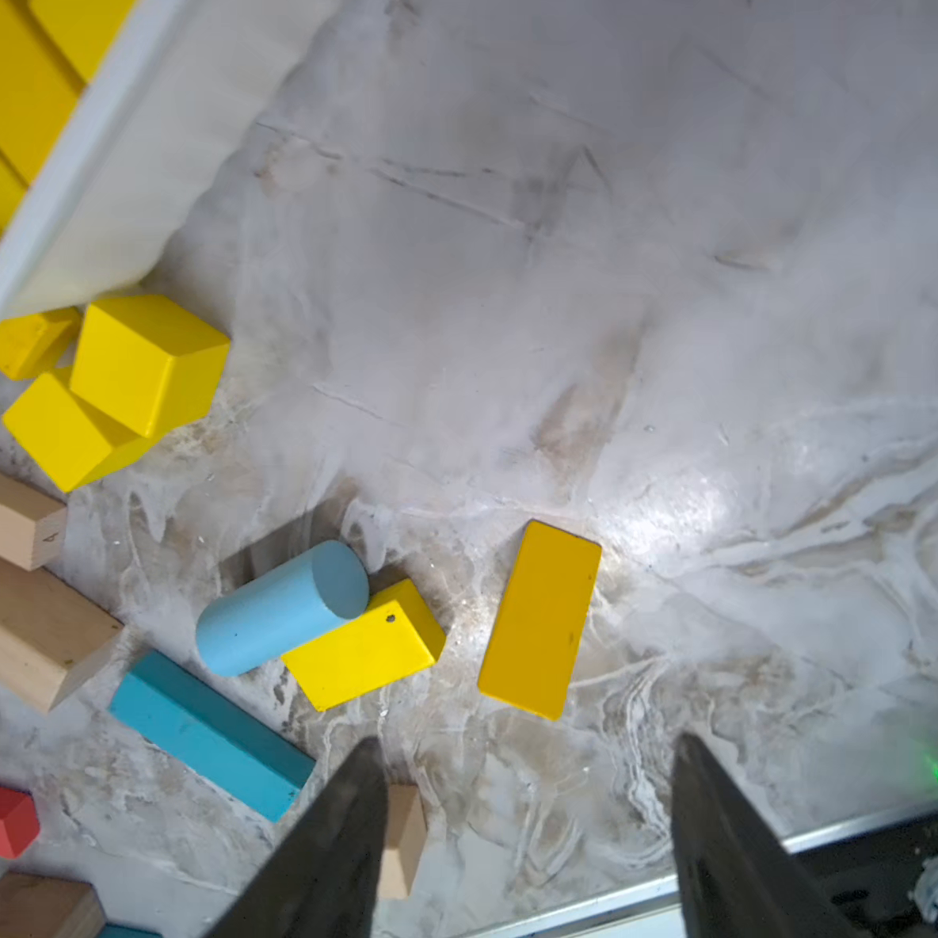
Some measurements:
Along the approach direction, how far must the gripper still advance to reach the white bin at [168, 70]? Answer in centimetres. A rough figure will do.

8 cm

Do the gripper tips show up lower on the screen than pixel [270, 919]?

No

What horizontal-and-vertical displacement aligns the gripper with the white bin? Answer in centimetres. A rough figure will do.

Left: 8 cm; up: 11 cm

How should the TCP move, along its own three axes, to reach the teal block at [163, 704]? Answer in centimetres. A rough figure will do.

Left: 16 cm; down: 10 cm; forward: 10 cm

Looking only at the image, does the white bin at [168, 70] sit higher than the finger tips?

Yes

